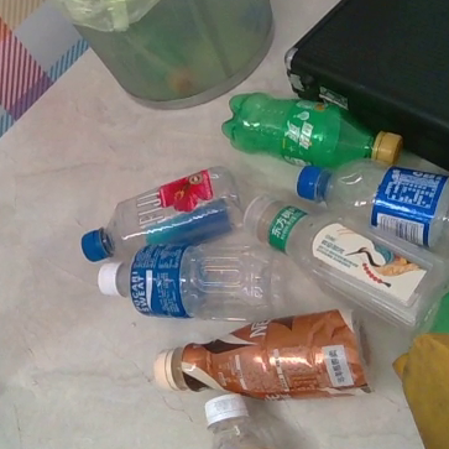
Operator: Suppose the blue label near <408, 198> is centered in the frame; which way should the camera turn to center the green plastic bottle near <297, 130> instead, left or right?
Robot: left
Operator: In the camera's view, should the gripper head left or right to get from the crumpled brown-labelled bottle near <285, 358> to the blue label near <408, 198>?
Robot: right
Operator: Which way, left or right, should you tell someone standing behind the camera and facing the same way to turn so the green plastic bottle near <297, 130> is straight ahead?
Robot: right
